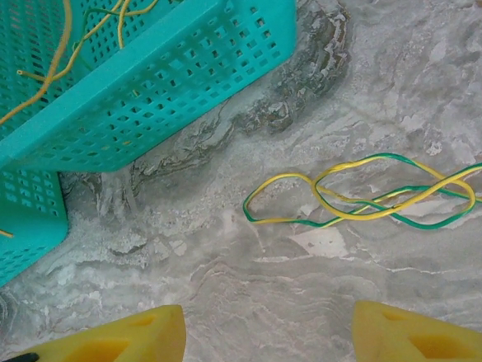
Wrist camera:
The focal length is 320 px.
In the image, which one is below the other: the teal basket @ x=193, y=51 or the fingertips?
The fingertips
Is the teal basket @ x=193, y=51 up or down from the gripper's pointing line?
Up
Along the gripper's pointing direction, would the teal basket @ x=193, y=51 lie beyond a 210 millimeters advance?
No
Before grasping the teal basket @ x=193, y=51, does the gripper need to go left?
Yes
